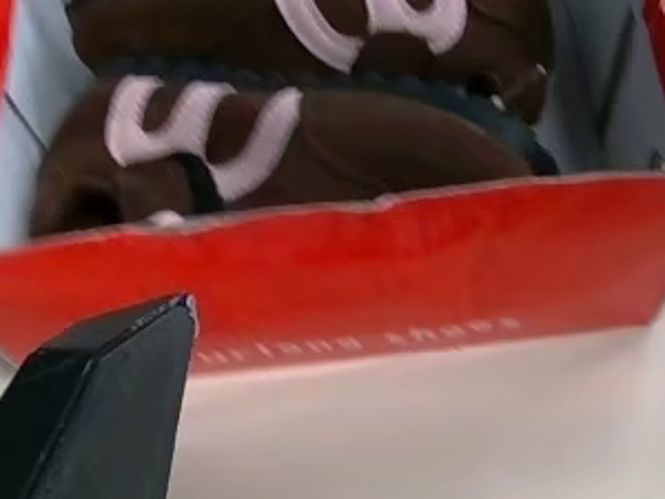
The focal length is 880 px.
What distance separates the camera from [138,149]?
0.789 ft

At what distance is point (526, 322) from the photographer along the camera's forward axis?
0.792 feet

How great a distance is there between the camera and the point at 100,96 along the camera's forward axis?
0.824 feet

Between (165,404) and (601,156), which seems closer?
(165,404)

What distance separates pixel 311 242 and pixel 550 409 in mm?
91

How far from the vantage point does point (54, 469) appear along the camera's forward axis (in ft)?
0.220

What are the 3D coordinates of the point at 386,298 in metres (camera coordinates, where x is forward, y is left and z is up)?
(0.226, -0.014, -0.013)

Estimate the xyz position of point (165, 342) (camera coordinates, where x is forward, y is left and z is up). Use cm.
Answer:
(9.8, 1.8, -1.0)

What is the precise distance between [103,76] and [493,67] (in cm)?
11.2

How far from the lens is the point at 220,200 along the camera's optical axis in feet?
0.768

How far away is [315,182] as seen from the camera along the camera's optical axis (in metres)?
0.224

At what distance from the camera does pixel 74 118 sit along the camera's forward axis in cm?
25.2

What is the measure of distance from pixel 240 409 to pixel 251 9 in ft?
0.379

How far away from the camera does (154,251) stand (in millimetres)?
200

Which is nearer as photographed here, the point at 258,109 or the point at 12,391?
the point at 12,391

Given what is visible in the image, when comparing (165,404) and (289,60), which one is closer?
(165,404)

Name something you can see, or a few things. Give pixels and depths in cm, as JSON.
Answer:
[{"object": "box", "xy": [307, 269], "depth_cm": 21.0}]

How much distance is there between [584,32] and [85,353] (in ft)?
0.786
